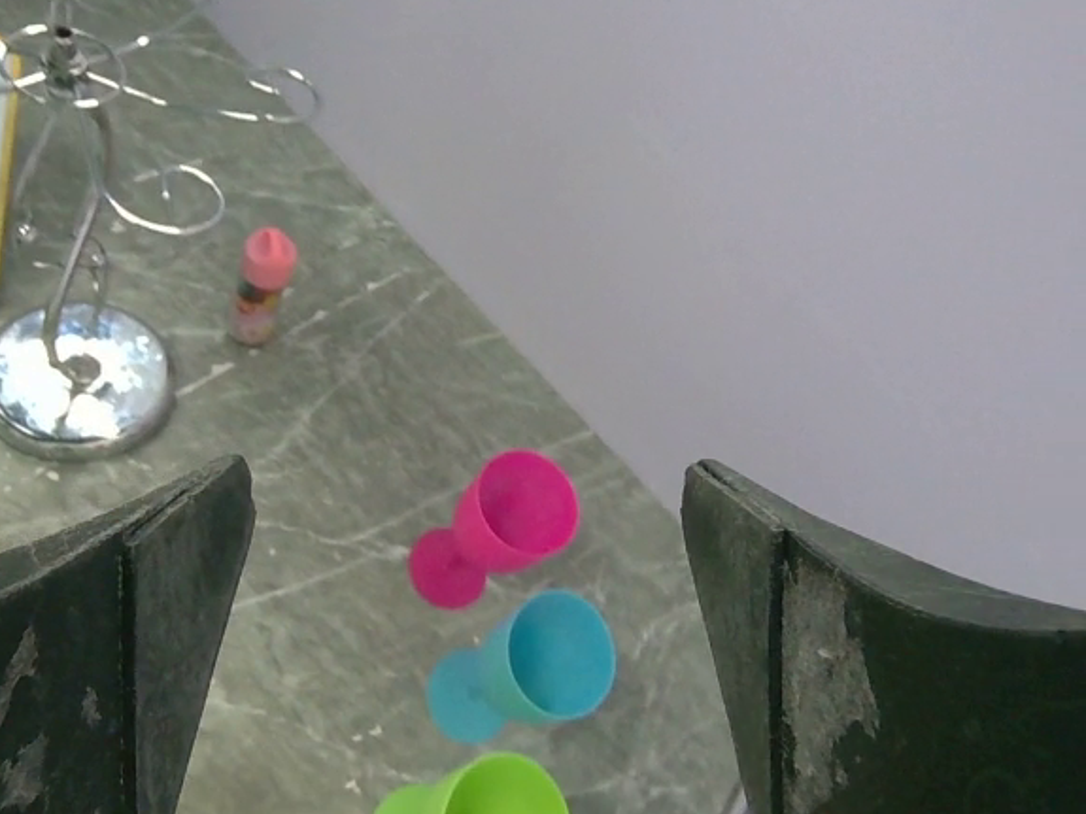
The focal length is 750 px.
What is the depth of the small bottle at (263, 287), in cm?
60.3
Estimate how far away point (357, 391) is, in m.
0.727
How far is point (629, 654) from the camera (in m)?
0.704
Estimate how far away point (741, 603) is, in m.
0.116
